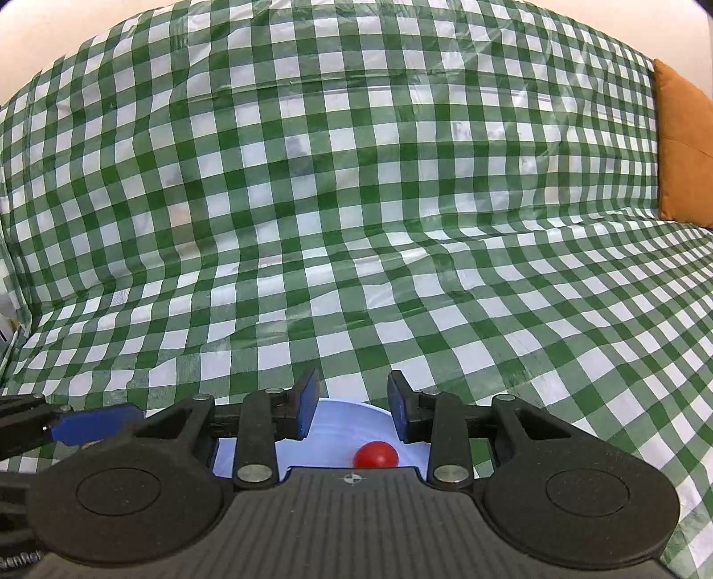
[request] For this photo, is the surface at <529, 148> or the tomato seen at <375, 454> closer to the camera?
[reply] the tomato seen at <375, 454>
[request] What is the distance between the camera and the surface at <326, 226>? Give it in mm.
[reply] 471 millimeters
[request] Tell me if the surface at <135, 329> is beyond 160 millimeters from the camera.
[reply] yes
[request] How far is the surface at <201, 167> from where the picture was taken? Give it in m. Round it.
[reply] 0.39 meters
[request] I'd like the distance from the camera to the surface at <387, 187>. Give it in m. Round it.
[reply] 0.46 meters
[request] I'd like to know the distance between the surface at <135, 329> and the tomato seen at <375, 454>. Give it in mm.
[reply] 343 millimeters
